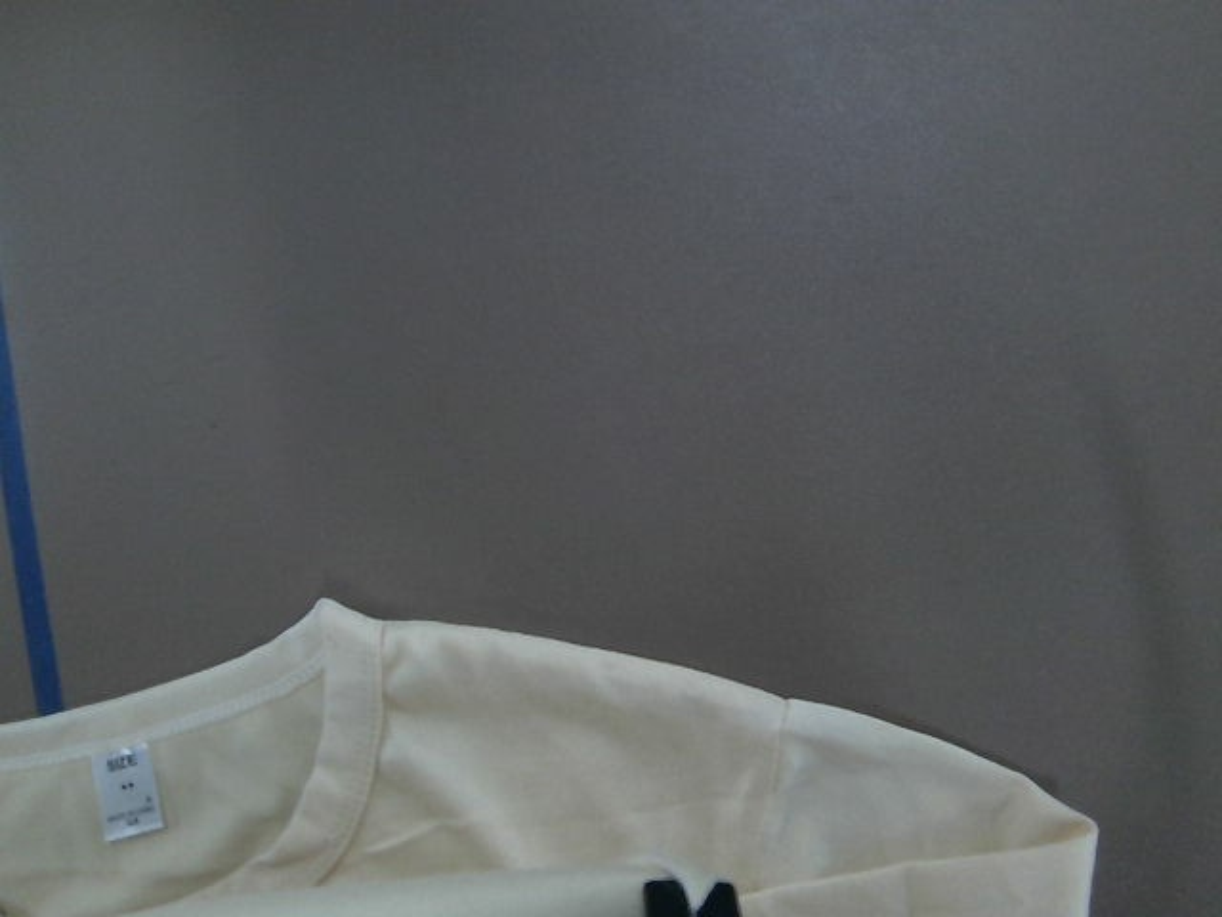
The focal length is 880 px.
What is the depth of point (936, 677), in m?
0.230
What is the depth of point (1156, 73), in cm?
22.7
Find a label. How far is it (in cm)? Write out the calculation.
Location: (128, 788)
Edges: (117, 752), (136, 836)
Size in pixels = √((136 - 117)² + (836 - 752)²) = 86 px
Real size ≈ 2.6 cm
Distance = focal length × real size / size in pixels = 880 × 2.6 / 86 = 26.6 cm
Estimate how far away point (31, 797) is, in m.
0.278
